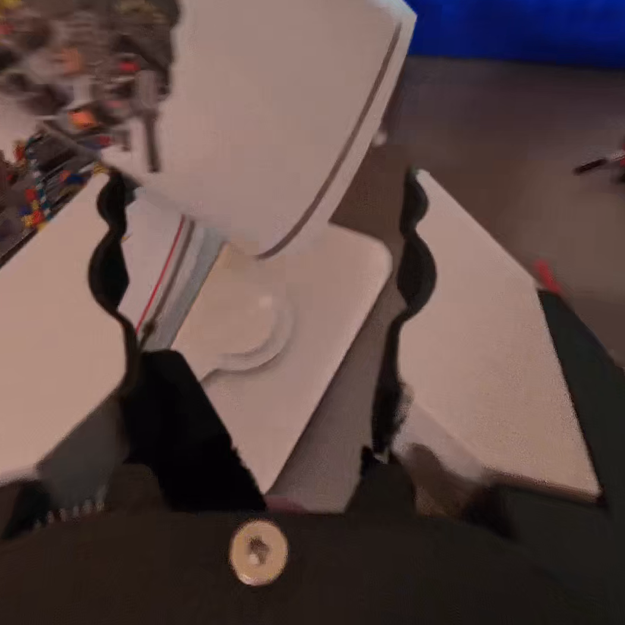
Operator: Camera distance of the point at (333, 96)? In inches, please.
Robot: 4.4
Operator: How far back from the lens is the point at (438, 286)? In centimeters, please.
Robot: 9.2
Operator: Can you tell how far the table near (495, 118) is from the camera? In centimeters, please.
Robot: 44.5
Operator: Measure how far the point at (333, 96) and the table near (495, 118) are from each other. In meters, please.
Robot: 0.395
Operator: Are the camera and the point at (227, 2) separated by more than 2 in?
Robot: Yes
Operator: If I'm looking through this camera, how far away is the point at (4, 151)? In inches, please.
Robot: 6.1
